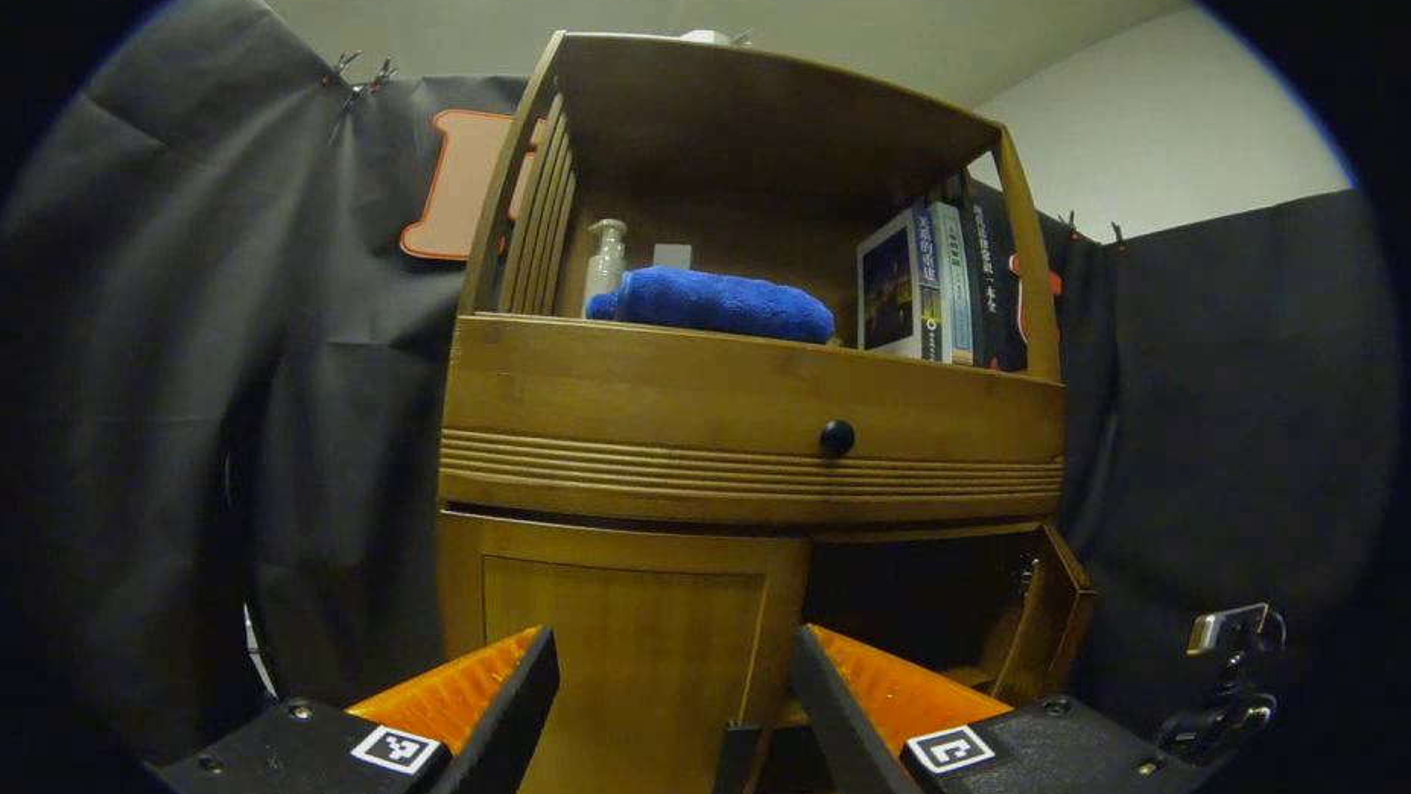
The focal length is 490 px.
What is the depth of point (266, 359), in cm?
46.7
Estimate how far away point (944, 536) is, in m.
0.333
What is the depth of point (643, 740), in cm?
32.6
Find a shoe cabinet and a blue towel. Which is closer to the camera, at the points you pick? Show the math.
Shoe cabinet: pixel (756, 434), depth ~ 31.4 cm
Blue towel: pixel (718, 303), depth ~ 35.3 cm
Compare the depths: 31.4 < 35.3
Closer: shoe cabinet
